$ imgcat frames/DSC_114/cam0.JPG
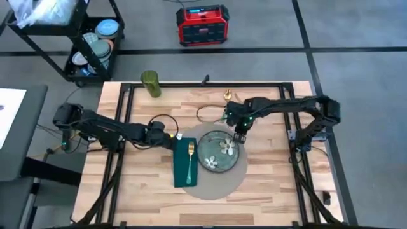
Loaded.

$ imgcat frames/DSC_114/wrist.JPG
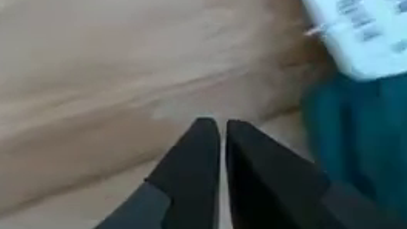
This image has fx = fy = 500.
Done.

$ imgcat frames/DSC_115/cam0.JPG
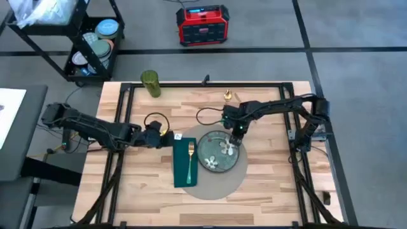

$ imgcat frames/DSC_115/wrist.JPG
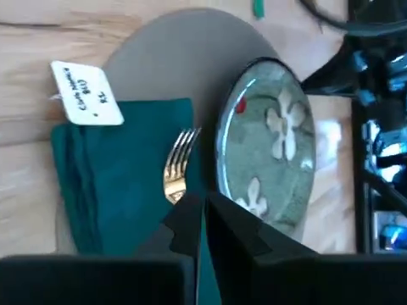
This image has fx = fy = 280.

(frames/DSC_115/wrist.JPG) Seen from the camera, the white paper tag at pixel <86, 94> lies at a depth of 17 centimeters.
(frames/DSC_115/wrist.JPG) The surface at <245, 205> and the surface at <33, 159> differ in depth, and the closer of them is the surface at <33, 159>.
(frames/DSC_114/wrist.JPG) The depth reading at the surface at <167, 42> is 13 centimeters.
